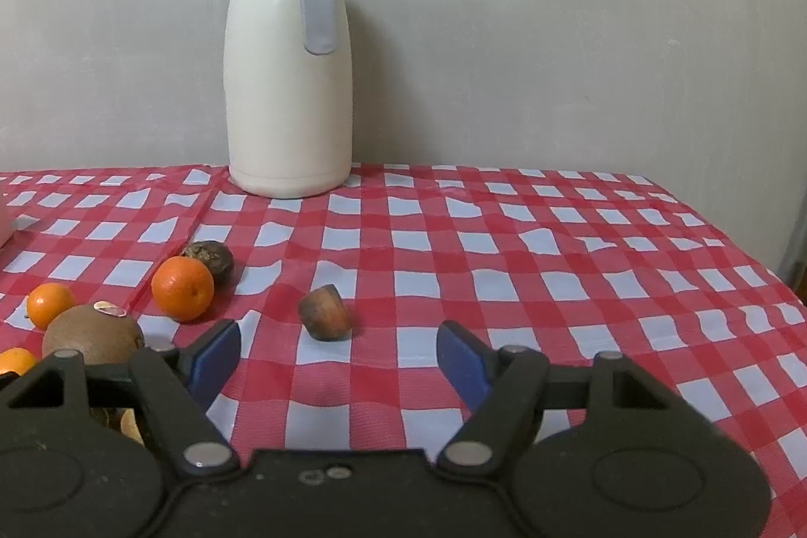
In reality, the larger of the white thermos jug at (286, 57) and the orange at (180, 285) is the white thermos jug.
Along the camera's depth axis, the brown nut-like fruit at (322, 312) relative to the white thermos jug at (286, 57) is closer.
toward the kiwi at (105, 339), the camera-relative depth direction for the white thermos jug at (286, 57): closer
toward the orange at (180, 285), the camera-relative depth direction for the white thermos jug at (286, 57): closer
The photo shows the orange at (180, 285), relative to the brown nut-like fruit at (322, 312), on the left.
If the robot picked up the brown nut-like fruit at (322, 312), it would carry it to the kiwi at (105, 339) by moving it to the left in the frame.
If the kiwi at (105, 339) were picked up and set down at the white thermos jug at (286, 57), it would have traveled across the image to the right.
